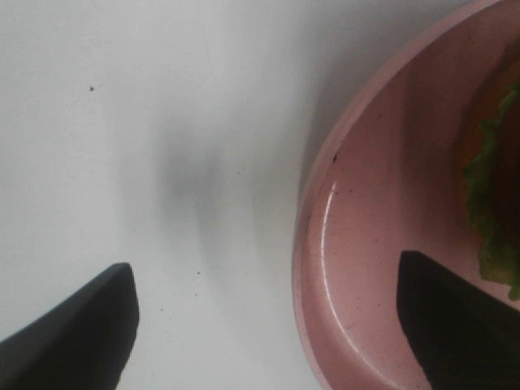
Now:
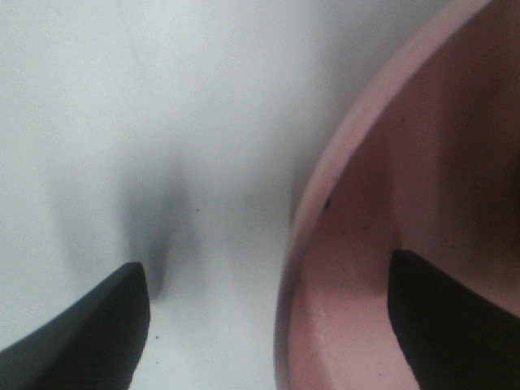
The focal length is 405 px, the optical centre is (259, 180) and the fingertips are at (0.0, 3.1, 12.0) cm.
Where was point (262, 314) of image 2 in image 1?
[278, 253]
